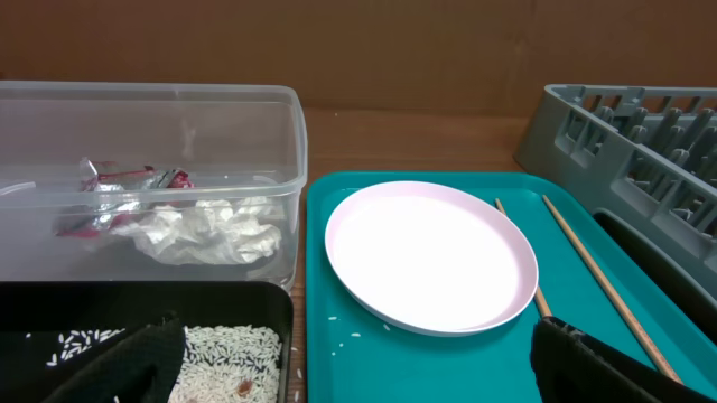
The spot at pixel x=240, y=38 sits 53.3 centimetres from the camera.
The distance between the lens and the spot at pixel x=254, y=364 is 23.9 centimetres.
The spot at pixel x=698, y=358 lies at roughly 27.2 centimetres from the camera.
The spot at pixel x=556, y=114 is at a depth of 44.1 centimetres.
The picture puts the spot at pixel x=335, y=386 at a depth of 23.5 centimetres.
Weighing the spot at pixel x=426, y=41 against the spot at pixel x=618, y=374 for camera distance, the nearer is the spot at pixel x=618, y=374.
